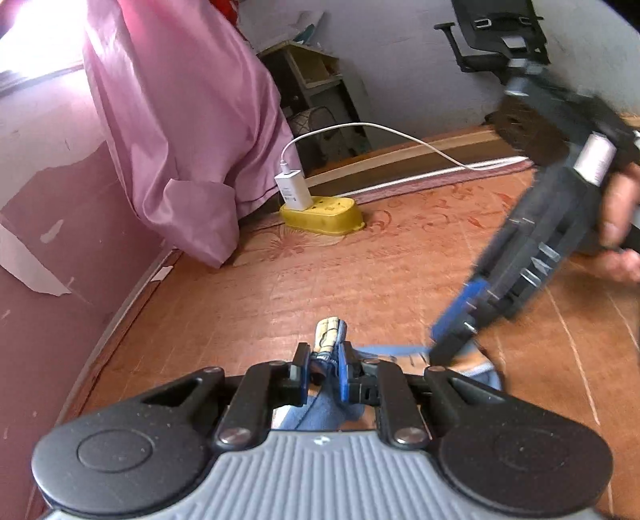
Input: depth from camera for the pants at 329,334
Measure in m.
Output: 0.163 meters
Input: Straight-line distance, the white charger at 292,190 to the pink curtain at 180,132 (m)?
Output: 0.273 meters
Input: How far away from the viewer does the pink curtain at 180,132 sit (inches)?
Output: 18.7 inches
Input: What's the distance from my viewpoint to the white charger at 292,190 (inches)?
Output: 17.0 inches
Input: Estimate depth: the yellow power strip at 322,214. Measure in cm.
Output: 41.5 centimeters
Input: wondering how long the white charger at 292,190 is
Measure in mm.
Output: 63 millimeters
